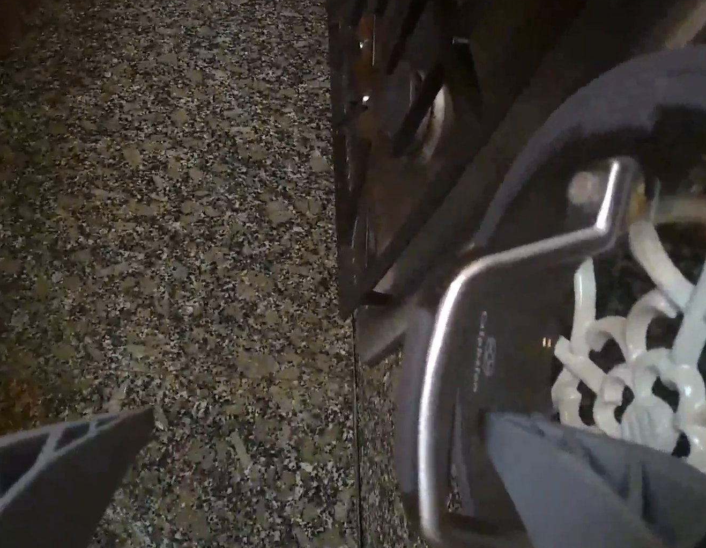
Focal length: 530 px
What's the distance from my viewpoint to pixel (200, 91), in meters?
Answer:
0.60
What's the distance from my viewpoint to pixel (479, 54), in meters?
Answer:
0.25
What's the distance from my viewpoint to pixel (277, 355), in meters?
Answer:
0.48
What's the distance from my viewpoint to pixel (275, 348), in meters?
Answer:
0.48
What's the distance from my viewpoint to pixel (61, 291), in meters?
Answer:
0.45
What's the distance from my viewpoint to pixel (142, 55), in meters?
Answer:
0.60
